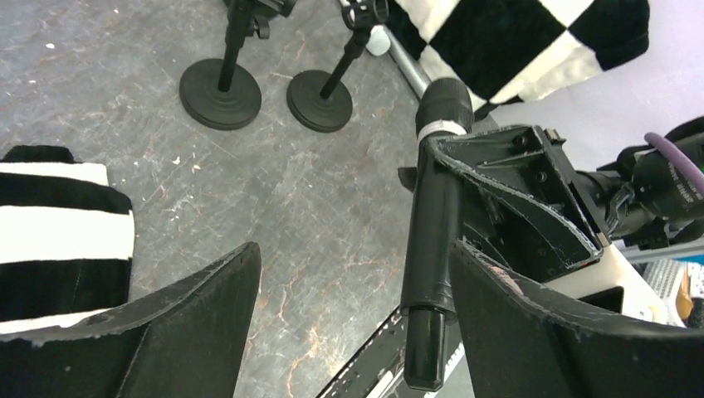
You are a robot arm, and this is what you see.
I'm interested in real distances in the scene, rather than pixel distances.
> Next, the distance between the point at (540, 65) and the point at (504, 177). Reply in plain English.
My estimate is 43.8 centimeters.
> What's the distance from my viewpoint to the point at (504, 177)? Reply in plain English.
The camera is 24.1 centimeters from the point at (504, 177).
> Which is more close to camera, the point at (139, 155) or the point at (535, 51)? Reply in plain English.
The nearer one is the point at (139, 155).
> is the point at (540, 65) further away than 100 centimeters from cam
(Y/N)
N
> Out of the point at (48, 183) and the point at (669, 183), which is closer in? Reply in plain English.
The point at (669, 183) sits closer.
